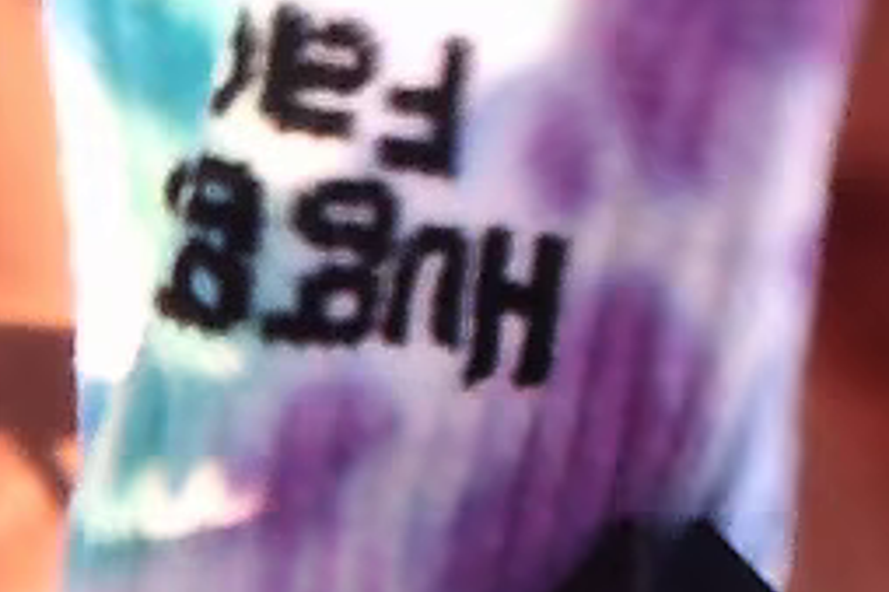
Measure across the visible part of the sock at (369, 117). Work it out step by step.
Physical span ≈ 6.8 cm
Edge pixels: (61, 137), (840, 89)
Span in the image = √((840 − 61)² + (137 − 89)²) = 780 px
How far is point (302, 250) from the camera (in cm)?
12.5
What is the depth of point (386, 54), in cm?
12.4
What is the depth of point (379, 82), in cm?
12.4
